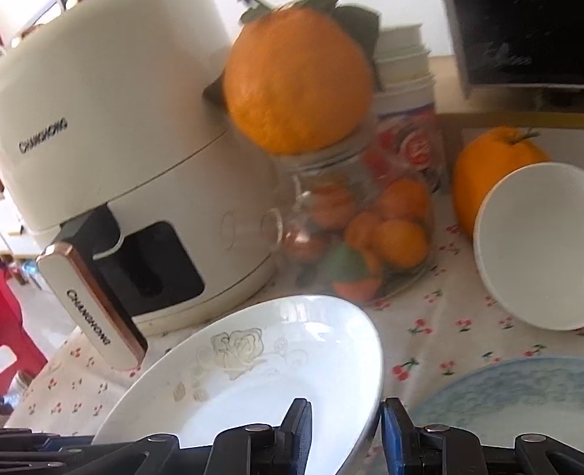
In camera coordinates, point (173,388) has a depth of twenty-two centimetres.
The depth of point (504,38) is thirty-one centimetres.
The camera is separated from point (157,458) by eight centimetres.
